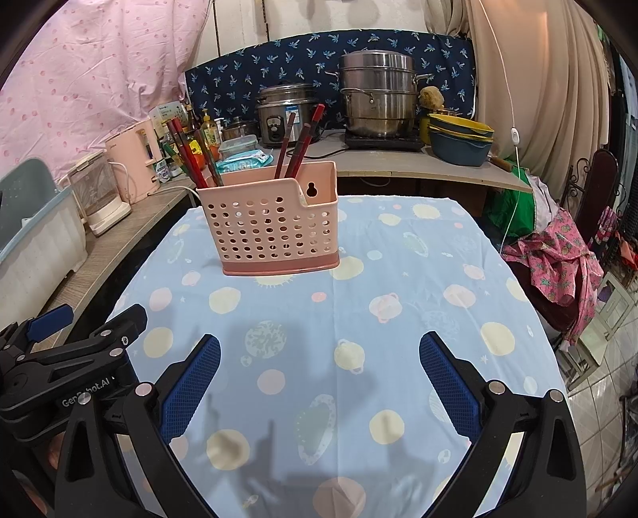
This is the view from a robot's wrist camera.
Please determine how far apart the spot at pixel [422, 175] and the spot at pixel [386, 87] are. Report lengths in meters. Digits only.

0.338

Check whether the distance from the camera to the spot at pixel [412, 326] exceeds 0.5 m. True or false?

false

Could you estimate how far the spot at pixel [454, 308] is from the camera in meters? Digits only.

0.287

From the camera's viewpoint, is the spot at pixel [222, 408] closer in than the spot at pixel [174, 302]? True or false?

true

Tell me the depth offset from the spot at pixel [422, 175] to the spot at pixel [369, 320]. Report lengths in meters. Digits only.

-0.315

